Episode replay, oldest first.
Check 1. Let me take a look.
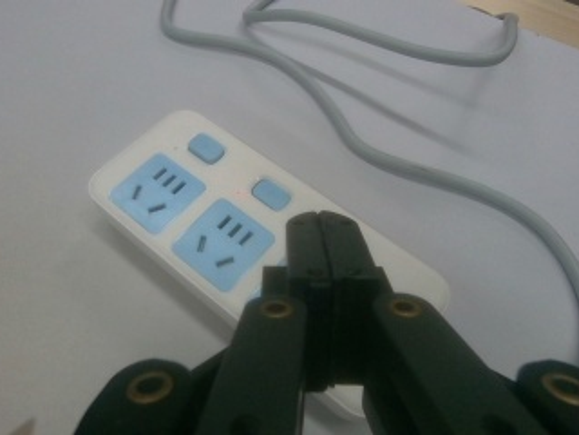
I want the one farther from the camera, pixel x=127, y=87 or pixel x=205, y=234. Pixel x=127, y=87
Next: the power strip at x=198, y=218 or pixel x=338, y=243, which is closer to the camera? Pixel x=338, y=243
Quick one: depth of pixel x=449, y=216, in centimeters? Around 22.0 centimetres
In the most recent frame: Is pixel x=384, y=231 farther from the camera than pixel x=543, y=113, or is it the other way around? Pixel x=543, y=113
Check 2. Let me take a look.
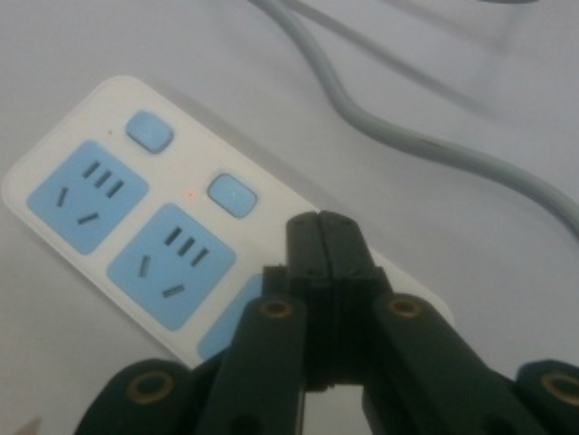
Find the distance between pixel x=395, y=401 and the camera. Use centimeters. Around 6.3 centimetres
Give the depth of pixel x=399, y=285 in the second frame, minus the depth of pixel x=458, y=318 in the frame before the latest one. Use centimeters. -7.1 centimetres
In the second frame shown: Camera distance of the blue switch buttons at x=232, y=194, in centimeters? Around 14.5 centimetres
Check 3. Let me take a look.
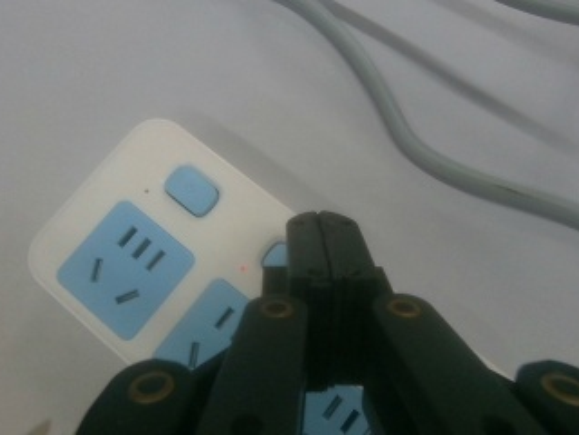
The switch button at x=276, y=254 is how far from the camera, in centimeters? Around 12.7 centimetres
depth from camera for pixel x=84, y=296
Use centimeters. Around 12.5 centimetres
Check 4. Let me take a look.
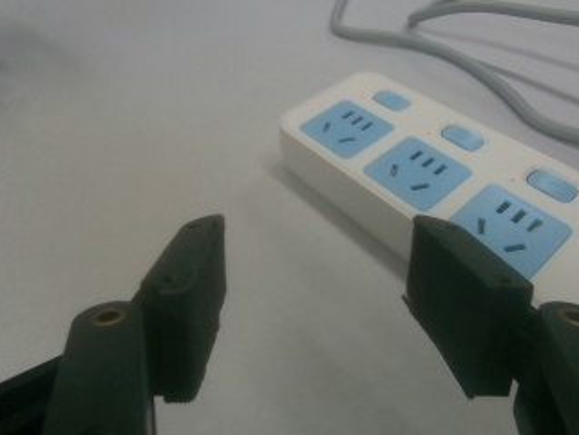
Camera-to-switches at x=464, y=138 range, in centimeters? Around 18.1 centimetres
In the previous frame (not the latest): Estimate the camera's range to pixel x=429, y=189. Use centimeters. Around 16.3 centimetres
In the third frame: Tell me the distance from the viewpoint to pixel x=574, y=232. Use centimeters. Around 15.9 centimetres
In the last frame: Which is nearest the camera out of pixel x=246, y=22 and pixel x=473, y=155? Pixel x=473, y=155
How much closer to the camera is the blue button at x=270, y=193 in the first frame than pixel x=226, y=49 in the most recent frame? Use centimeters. 11.7 centimetres
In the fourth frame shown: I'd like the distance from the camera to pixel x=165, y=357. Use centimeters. Around 7.1 centimetres
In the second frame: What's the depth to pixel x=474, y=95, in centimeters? Around 19.5 centimetres
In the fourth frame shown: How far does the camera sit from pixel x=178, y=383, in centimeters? Around 7.2 centimetres
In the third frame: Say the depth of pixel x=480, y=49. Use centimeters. Around 17.7 centimetres
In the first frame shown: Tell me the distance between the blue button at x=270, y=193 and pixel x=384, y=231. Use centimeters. Around 6.9 centimetres
